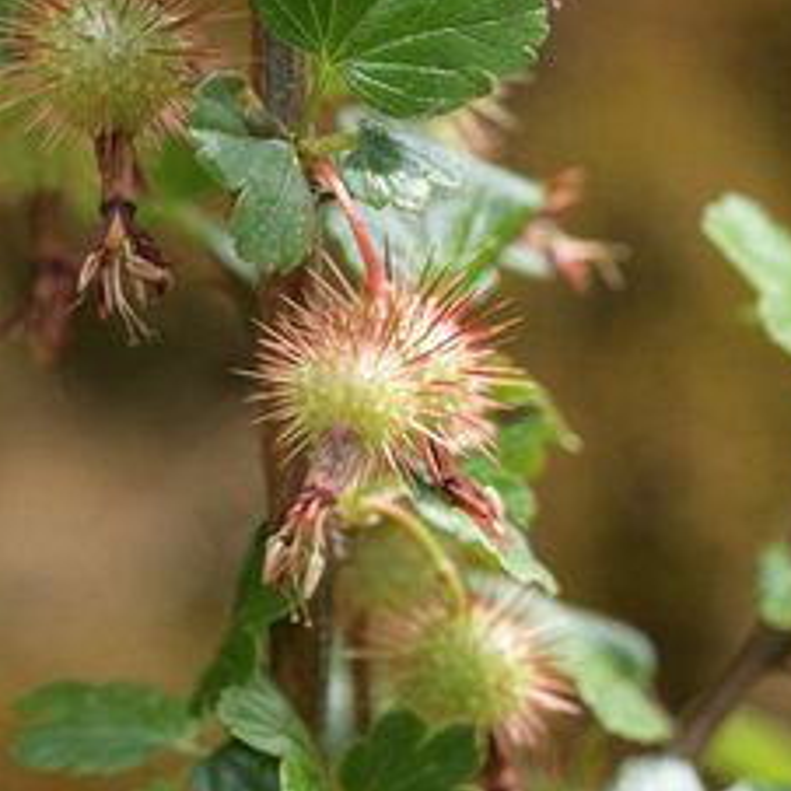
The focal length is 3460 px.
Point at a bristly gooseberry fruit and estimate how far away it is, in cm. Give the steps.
Location: (383, 376)
Edges: (260, 355), (495, 397)
Span in the image = sqrt((495 - 260)^2 + (397 - 355)^2) = 239 px
Real span: about 1.8 cm
Distance = focal length * real span / span in the image = 3460 * 1.8 / 239 = 26.1 cm
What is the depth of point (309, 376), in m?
0.25
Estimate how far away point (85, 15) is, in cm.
26.4
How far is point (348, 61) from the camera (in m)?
0.26
